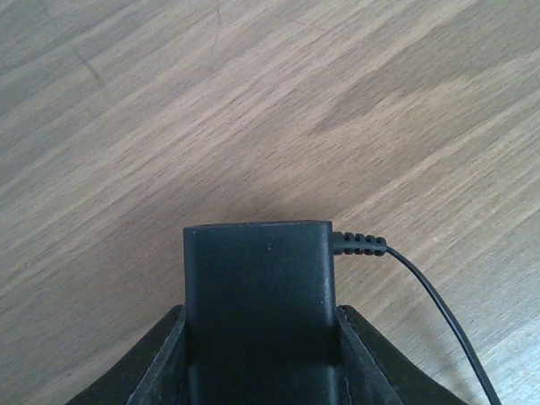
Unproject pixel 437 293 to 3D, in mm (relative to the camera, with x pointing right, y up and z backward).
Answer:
(51, -28, -107)

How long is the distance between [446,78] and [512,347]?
0.086m

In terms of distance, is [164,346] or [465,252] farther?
[465,252]

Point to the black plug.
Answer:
(261, 298)

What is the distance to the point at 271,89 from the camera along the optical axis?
0.117m

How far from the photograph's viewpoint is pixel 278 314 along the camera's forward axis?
0.083 meters

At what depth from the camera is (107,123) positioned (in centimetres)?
11.7

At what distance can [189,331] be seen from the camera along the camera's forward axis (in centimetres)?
8.4

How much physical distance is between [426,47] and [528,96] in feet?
0.119

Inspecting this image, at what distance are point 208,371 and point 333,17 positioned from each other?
0.116m

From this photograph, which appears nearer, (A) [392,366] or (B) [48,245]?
(A) [392,366]

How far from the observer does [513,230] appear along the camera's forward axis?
0.357 feet

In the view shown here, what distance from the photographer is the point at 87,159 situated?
11.5cm

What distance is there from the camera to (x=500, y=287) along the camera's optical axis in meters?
0.107

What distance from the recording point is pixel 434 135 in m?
0.114

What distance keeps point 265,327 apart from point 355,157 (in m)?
0.060

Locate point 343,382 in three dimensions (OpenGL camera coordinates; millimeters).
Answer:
(17, -42, -82)
